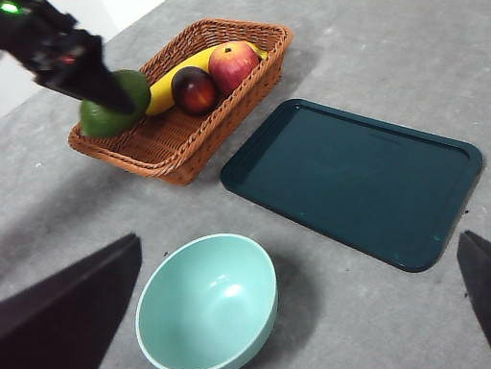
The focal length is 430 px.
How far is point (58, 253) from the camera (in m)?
0.496
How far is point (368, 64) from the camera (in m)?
0.620
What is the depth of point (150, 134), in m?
0.601
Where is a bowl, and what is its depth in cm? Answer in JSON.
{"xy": [207, 305], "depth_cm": 39.8}
